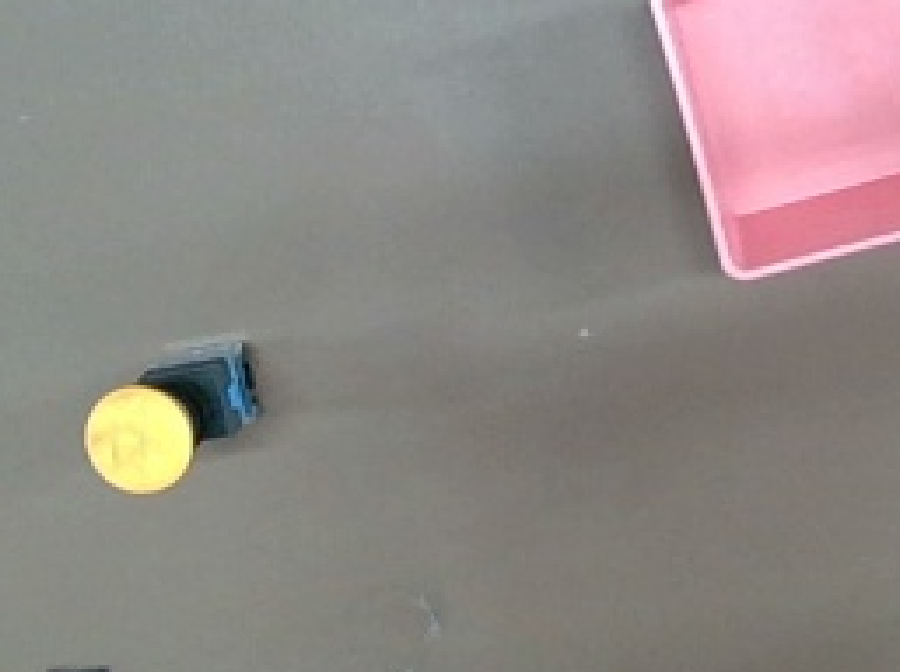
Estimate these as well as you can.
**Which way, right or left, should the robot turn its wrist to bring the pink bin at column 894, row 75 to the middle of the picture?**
Right.

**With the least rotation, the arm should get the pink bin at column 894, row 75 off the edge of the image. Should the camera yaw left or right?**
Left.

